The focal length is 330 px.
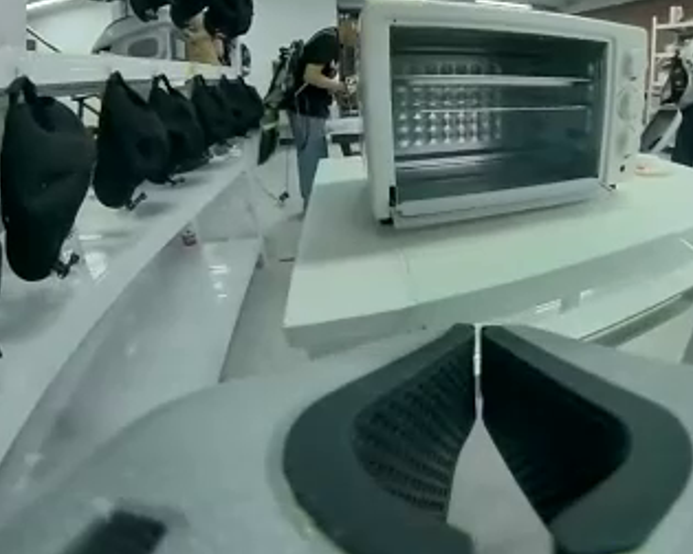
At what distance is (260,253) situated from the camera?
74.12 inches

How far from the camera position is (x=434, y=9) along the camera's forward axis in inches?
10.66

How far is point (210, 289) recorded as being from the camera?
5.052 ft

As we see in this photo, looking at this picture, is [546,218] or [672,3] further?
[672,3]

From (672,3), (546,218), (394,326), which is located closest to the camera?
(394,326)

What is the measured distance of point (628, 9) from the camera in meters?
2.583

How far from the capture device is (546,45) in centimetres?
30.7

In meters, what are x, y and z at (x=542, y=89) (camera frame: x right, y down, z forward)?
(0.251, -0.245, 0.339)

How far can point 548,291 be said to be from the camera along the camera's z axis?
277 millimetres

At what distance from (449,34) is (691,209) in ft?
1.420

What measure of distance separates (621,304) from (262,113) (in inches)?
63.22

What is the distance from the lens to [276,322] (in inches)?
60.87

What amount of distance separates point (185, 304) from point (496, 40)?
146.7 centimetres

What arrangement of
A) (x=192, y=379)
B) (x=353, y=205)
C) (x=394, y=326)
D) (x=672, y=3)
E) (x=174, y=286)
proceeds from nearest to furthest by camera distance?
(x=394, y=326)
(x=353, y=205)
(x=192, y=379)
(x=174, y=286)
(x=672, y=3)

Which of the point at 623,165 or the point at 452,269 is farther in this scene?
the point at 623,165

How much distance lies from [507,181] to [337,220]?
9.27 inches

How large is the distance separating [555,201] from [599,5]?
5665mm

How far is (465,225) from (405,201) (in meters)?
0.079

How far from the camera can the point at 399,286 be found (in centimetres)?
30.5

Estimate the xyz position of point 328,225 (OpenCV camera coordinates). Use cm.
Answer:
(-2.4, -6.6, 44.7)

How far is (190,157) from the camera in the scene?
85.8 centimetres

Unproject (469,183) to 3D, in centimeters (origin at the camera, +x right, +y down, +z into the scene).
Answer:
(15.4, -11.7, 39.8)

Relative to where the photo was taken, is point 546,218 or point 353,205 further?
point 353,205
